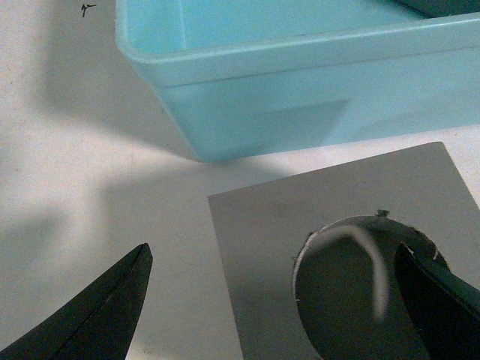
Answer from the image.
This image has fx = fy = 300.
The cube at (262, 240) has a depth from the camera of ten centimetres.
